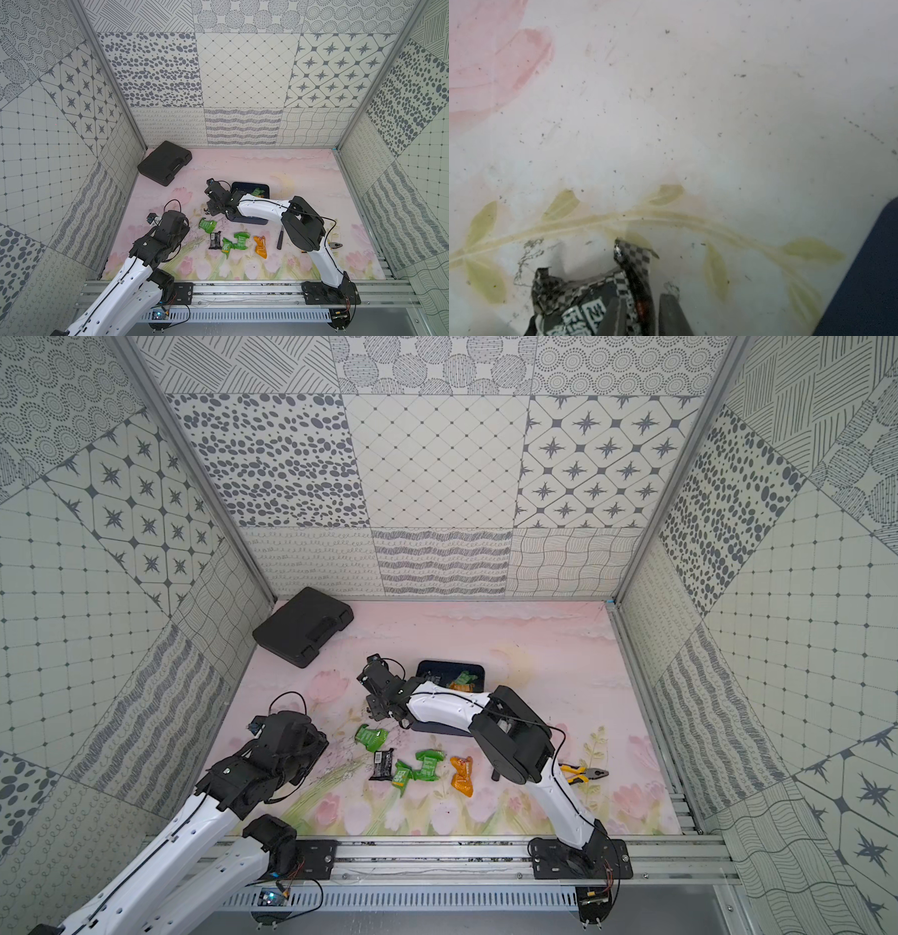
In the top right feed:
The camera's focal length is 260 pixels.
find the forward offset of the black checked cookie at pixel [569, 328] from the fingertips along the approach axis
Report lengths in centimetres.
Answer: 0.5 cm or so.
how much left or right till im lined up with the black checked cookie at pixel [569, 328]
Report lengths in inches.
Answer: 1.2 in left, more or less.
